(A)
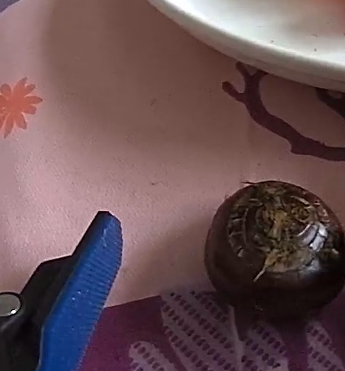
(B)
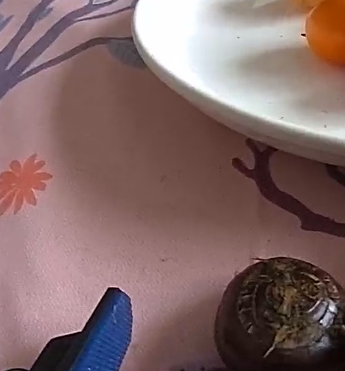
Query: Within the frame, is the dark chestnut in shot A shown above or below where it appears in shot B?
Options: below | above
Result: above
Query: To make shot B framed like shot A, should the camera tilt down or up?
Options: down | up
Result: down
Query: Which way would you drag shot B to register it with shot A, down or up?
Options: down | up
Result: up
